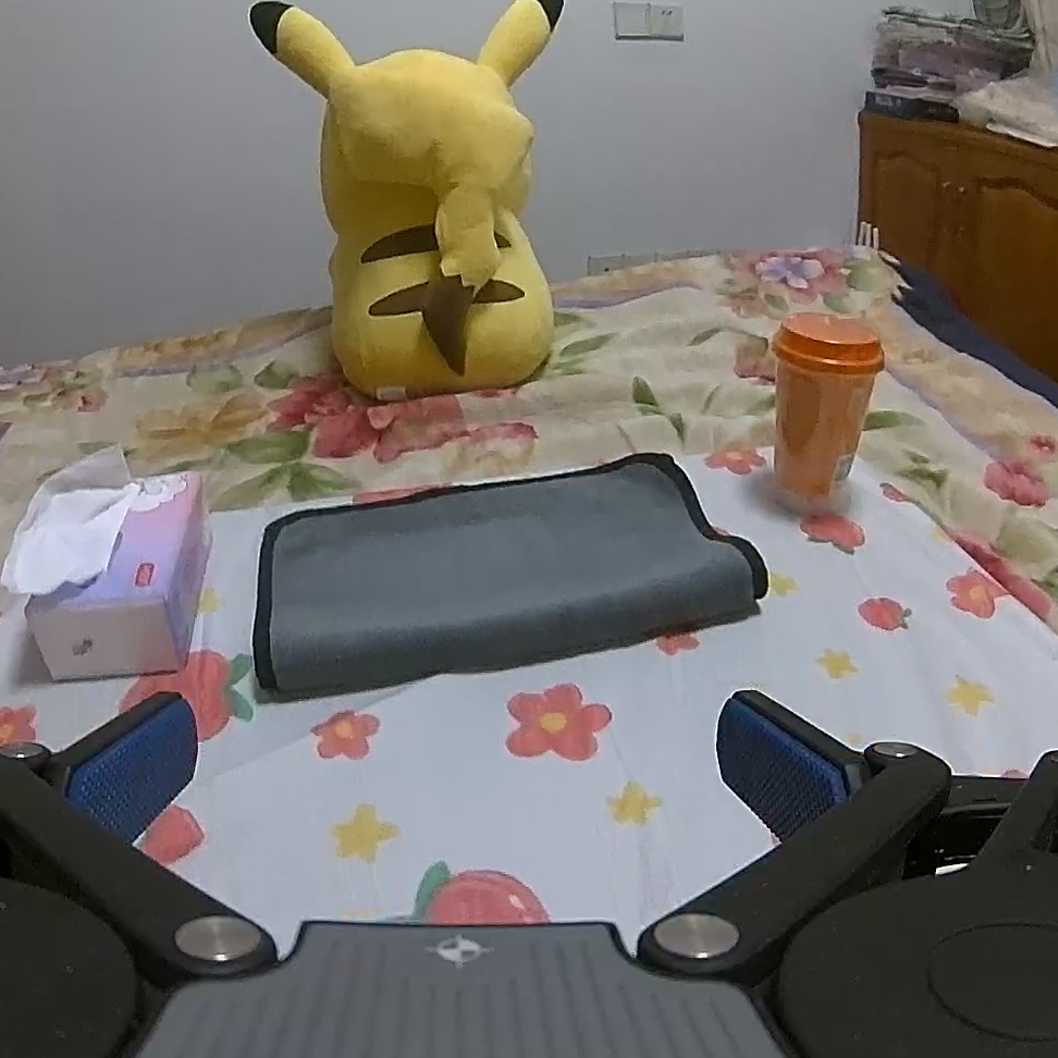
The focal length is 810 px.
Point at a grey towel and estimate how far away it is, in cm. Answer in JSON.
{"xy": [500, 581], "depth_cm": 49.7}
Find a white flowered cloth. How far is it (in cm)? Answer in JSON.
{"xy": [565, 804], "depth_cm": 36.5}
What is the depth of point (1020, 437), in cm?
69.4
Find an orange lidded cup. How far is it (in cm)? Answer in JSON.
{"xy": [821, 413], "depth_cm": 52.9}
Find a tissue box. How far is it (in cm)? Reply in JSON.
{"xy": [119, 581], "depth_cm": 44.4}
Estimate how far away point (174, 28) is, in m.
1.44
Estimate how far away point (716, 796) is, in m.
0.36
